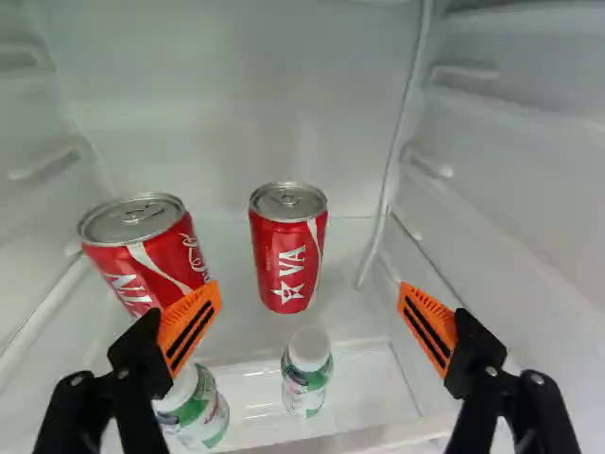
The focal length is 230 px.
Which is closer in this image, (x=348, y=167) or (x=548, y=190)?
(x=548, y=190)

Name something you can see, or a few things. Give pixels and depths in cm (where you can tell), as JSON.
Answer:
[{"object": "mid red can", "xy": [288, 251]}, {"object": "small bottle", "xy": [306, 374], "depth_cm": 20.9}]

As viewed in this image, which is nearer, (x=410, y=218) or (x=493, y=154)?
(x=493, y=154)

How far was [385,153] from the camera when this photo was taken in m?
0.315

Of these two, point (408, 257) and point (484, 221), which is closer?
point (484, 221)

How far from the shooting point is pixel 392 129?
0.296 metres

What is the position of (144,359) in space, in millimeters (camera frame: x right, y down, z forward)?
(-78, 57, 104)

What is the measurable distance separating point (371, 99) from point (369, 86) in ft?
0.047

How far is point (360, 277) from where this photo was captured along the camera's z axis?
398 mm

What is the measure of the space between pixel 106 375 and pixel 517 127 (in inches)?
11.70

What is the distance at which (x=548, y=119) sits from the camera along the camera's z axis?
14.3cm

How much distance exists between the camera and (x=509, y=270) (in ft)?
0.582

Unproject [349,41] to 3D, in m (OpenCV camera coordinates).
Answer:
(0.039, -0.206, 0.234)

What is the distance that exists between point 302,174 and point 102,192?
0.832ft

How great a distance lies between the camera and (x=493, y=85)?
180mm

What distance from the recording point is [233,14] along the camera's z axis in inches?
8.14

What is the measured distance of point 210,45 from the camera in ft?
0.717

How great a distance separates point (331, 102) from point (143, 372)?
0.298 meters
